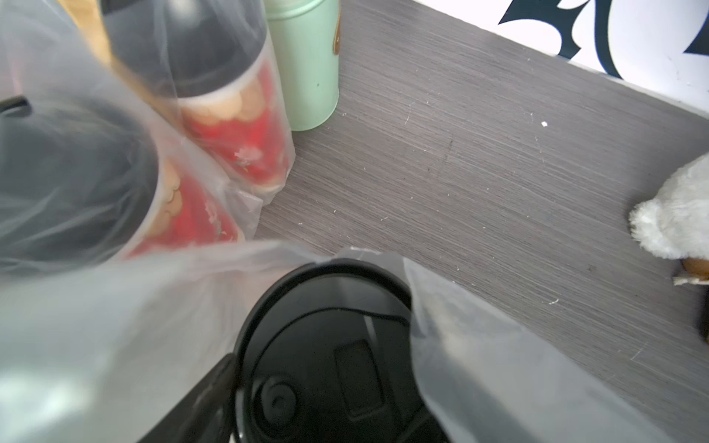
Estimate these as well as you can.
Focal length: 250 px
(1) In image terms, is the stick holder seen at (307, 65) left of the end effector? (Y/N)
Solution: Y
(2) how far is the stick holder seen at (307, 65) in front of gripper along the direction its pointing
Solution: Around 204 millimetres
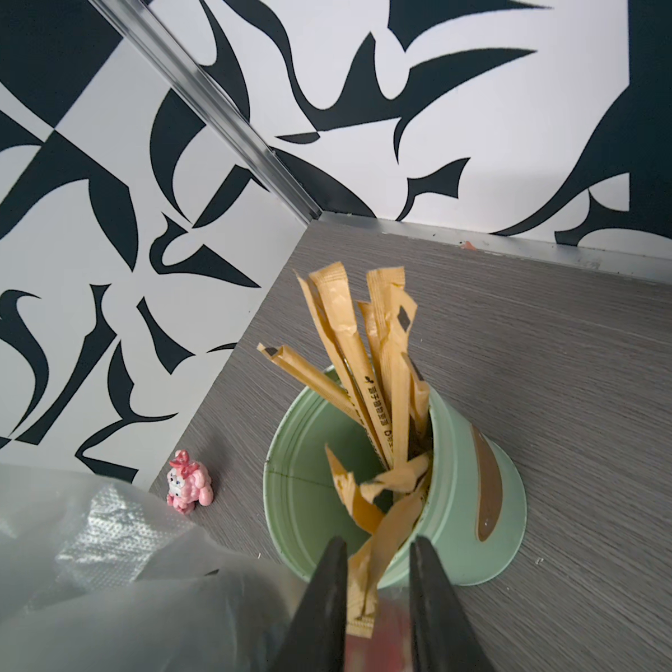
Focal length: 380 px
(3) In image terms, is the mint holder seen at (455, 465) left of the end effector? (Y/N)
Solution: N
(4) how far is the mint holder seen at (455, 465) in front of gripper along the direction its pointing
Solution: Around 69 millimetres
